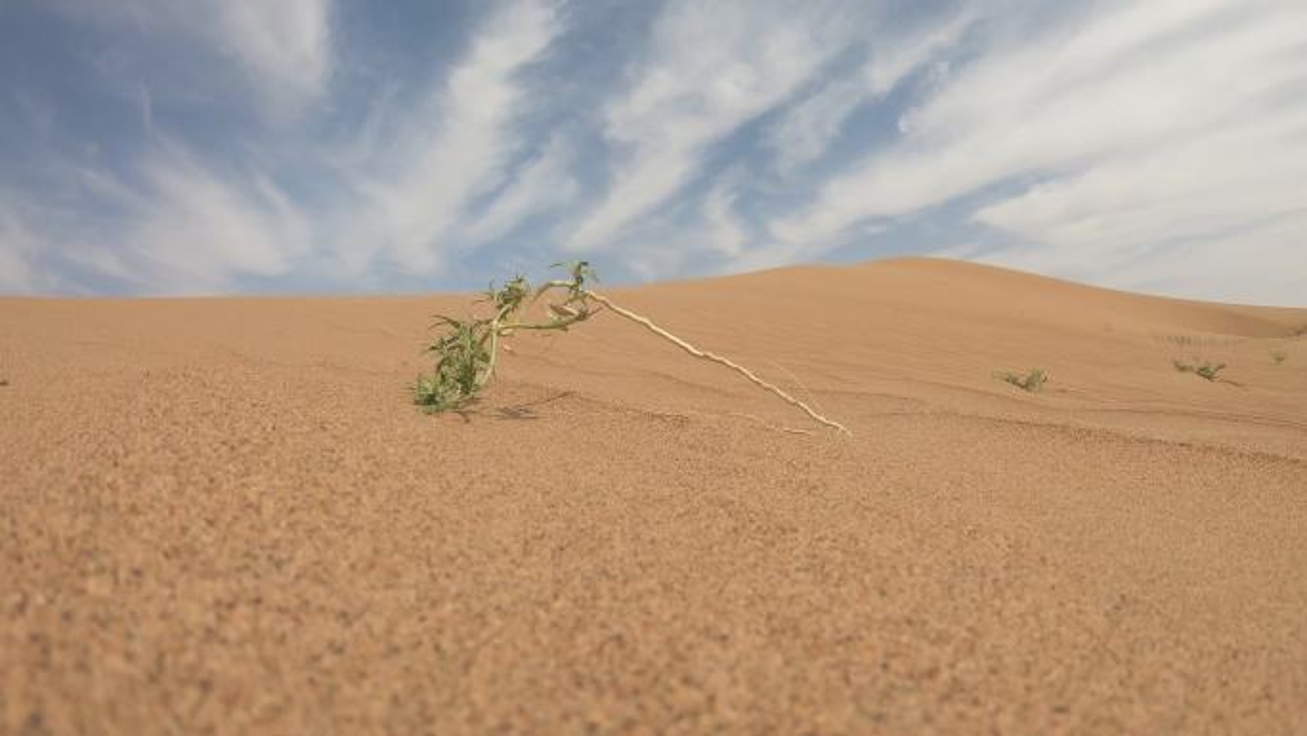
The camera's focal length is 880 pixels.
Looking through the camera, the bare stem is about 567 millimeters away.
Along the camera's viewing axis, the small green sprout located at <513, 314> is 598 millimeters out.
